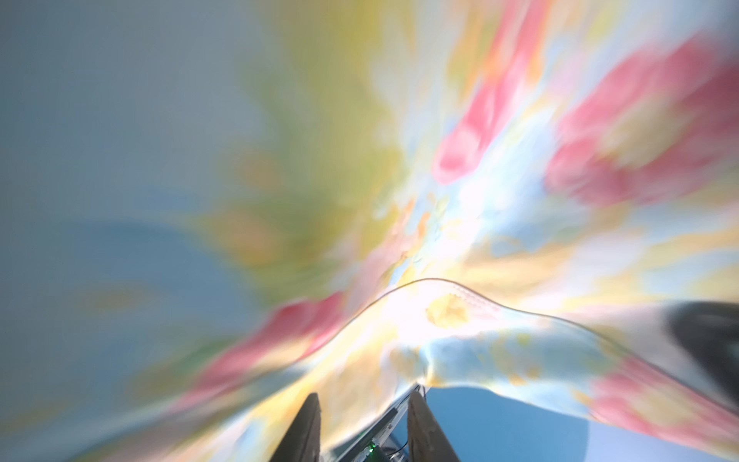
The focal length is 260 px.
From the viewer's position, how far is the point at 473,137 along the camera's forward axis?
0.072 meters

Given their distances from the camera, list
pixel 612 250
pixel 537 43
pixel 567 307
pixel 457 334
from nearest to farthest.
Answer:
pixel 537 43 < pixel 612 250 < pixel 567 307 < pixel 457 334

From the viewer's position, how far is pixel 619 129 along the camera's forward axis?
72 mm

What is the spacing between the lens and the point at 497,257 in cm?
11.7

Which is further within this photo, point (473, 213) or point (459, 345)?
point (459, 345)

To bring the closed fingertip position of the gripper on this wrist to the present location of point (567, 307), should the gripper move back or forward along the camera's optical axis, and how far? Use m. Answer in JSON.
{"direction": "forward", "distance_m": 0.027}

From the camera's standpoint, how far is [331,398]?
11.5 centimetres

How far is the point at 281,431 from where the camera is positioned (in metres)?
0.093

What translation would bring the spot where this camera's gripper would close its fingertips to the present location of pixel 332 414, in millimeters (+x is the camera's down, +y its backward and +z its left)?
(19, -22, 14)

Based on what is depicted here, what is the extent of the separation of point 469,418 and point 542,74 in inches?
27.97

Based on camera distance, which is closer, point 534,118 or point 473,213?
point 534,118

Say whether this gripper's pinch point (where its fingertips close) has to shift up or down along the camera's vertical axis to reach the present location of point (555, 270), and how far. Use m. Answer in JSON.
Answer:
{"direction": "up", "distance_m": 0.042}

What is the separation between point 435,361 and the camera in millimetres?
163

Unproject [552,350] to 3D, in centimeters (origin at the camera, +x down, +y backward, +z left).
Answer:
(5.0, -13.4, -9.7)

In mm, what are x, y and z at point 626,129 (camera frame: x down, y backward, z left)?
(-31, -71, -71)

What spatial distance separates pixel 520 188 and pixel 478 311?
0.249 ft

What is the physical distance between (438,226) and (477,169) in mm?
23

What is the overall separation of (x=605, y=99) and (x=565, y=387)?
0.128m

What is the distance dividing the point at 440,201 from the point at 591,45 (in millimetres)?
49

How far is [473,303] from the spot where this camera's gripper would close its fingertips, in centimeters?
8.1

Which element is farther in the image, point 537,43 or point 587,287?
point 587,287

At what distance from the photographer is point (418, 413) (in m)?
0.080

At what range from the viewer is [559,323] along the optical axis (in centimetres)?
13.0

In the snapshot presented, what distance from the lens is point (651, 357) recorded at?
102 millimetres

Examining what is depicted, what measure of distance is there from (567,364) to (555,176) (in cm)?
9.6

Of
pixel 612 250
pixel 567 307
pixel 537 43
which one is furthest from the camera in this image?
pixel 567 307

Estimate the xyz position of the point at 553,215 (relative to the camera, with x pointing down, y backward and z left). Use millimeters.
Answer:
(-11, -95, -69)
